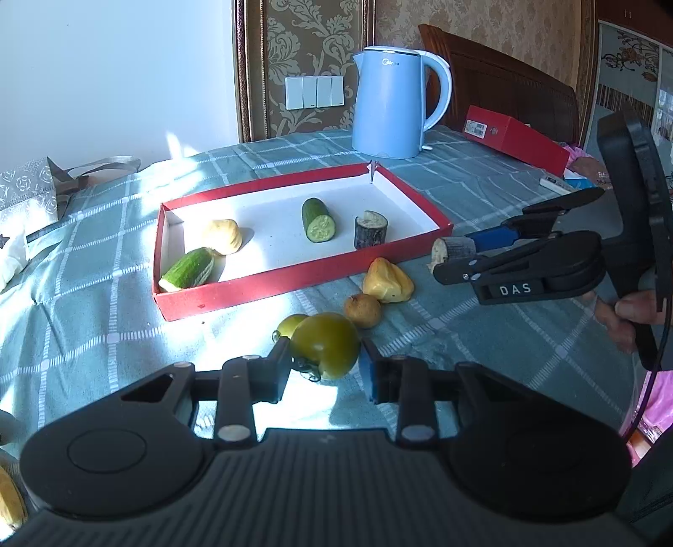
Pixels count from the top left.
Relative to the green tomato at pixel (326, 338), does the blue electric kettle belong to the background or the foreground of the shot?
Answer:
the background
Suppose the blue electric kettle and the green tomato at pixel (326, 338) were aligned directly in front of the lens, one behind the other. Which would hide the other, the green tomato at pixel (326, 338) or the blue electric kettle?
Answer:
the green tomato
Suppose a gap were cut just big enough for the blue electric kettle to drop through. Could the green tomato at pixel (326, 338) be dropped through it?
Answer:
yes
Compared with the green tomato at pixel (326, 338), is the blue electric kettle the object that calls for a narrower grip from the robot hand?
Answer:
no
Suppose the wrist-camera picture is spun 180 degrees. Of the green tomato at pixel (326, 338) or the blue electric kettle, which ends up closer to the image's bottom?
Answer:
the blue electric kettle
